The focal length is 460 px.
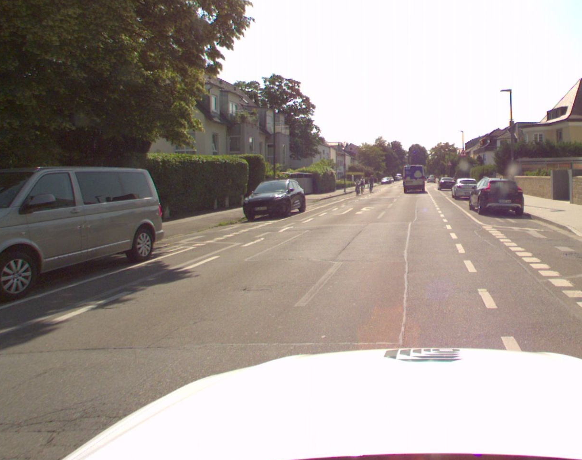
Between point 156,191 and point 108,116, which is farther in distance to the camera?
point 108,116

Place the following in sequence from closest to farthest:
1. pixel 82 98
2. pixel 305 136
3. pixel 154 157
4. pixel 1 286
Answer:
1. pixel 1 286
2. pixel 82 98
3. pixel 154 157
4. pixel 305 136

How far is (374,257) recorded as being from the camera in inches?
352

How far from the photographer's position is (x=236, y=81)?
6002 centimetres

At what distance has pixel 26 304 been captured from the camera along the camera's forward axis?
766 centimetres

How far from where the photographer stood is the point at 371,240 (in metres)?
11.1

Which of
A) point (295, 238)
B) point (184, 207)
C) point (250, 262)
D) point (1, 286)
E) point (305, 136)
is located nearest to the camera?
point (1, 286)

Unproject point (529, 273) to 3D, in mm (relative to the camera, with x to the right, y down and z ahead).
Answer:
(3790, 735, 6842)

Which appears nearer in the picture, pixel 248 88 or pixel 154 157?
pixel 154 157

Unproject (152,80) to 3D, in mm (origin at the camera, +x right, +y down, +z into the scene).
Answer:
(-3898, -4417, 14909)

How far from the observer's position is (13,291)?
7888 millimetres

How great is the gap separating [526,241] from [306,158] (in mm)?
52768

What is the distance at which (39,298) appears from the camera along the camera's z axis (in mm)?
7890

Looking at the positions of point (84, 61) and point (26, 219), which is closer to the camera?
point (26, 219)

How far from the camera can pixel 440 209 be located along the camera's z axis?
65.2 feet

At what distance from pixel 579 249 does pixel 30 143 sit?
13.0 m

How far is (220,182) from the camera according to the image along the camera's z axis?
26381 mm

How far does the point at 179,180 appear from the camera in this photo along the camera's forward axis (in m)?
22.4

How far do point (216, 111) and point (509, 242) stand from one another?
3204 centimetres

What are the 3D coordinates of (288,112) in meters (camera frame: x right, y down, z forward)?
(0.07, -14.13, 57.44)

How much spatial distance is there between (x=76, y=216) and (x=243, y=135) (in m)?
31.6

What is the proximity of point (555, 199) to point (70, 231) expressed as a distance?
72.5 ft

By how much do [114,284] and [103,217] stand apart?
1753 millimetres
